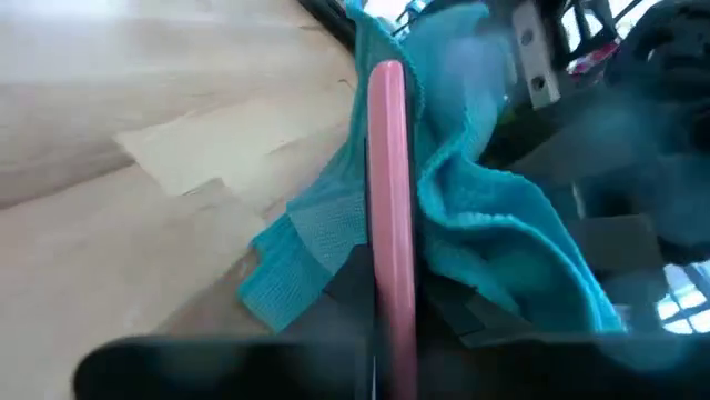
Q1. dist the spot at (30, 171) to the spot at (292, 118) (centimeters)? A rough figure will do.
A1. 18 cm

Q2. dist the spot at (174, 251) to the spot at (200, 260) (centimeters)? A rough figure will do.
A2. 1 cm

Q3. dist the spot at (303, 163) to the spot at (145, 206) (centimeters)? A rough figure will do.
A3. 12 cm

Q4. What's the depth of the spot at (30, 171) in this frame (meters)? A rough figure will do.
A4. 0.15 m

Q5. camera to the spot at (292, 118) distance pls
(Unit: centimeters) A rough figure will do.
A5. 30 cm

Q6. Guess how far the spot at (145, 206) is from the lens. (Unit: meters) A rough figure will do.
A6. 0.17 m

